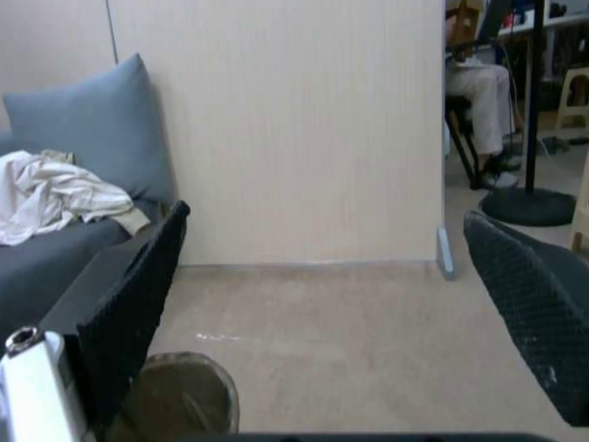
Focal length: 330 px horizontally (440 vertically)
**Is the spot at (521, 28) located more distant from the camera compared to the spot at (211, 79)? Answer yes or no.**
yes

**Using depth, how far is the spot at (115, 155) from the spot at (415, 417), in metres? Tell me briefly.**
roughly 1.22 m

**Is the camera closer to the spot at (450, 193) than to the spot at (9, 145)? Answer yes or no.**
no

